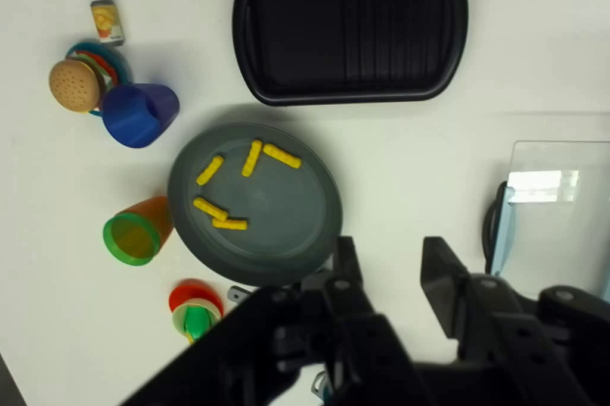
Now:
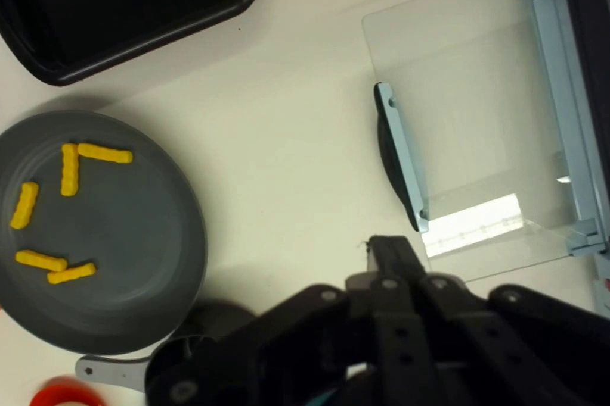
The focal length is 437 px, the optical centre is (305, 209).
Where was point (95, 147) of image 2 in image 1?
[276, 149]
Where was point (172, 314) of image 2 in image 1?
[296, 274]
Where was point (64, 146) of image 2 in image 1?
[254, 142]
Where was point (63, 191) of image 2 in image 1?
[243, 173]
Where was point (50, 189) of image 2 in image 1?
[231, 166]
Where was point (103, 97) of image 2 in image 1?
[291, 114]
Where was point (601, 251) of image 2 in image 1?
hidden
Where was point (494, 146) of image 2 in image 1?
[563, 238]
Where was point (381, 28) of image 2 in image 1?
[521, 137]
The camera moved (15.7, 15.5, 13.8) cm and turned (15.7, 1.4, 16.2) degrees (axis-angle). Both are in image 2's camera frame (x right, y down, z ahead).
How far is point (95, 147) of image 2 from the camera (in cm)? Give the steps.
Same point in image 1: (276, 149)
Lens distortion: small
Corrected for the turn = (276, 149) rotated by (-15.7, -1.4, -16.2) degrees = (267, 280)
Shift in x = 267 - 95 = 172 px
Pixels from centre = 267 - 305 = -38 px
Depth = (focal length × move right - pixels from centre × move ahead) / shift = (437 × 15.7 - (-38) × 13.8) / 172 = (6860.9 - (-524.4)) / 172 = 7385.3 / 172 = 42.9 cm
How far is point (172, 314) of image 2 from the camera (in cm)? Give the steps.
Same point in image 1: (296, 274)
Lens distortion: small
Corrected for the turn = (296, 274) rotated by (-15.7, -1.4, -16.2) degrees = (322, 405)
Shift in x = 322 - 172 = 150 px
Pixels from centre = 322 - 305 = 17 px
Depth = (focal length × move right - pixels from centre × move ahead) / shift = (437 × 15.7 - 17 × 13.8) / 150 = (6860.9 - 234.6) / 150 = 6626.3 / 150 = 44.2 cm
